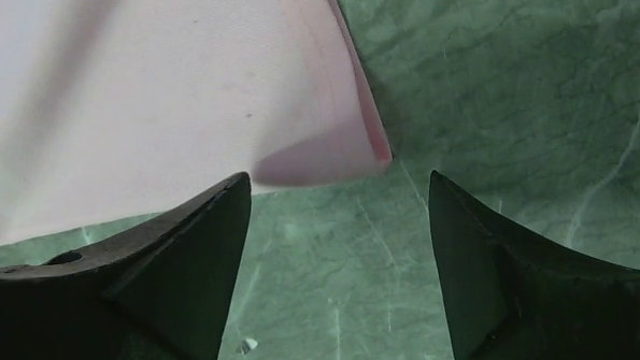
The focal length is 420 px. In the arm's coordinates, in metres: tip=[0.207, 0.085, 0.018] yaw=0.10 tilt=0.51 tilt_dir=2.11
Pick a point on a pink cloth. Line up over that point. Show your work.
Pink cloth: at (178, 55)
Going straight down, the gripper lands at: (346, 170)
Error right in the image ≈ -0.062 m
Error up in the image ≈ 0.041 m
Image right, in the arm's axes = (cos(yaw), sin(yaw)) = (cos(0.10), sin(0.10)) = (0.995, 0.100)
Image up, in the arm's axes = (-sin(yaw), cos(yaw)) = (-0.100, 0.995)
Move = error right × image right + error up × image up = -0.062 × (0.995, 0.100) + 0.041 × (-0.100, 0.995) = (-0.066, 0.035) m
Goal = tip + move = (0.207, 0.085) + (-0.066, 0.035) = (0.141, 0.120) m
Distance to move = √((-0.066)² + 0.035²) = 0.075 m
Lined up already (within 0.02 m)? 0.075 ≥ 0.02, so no
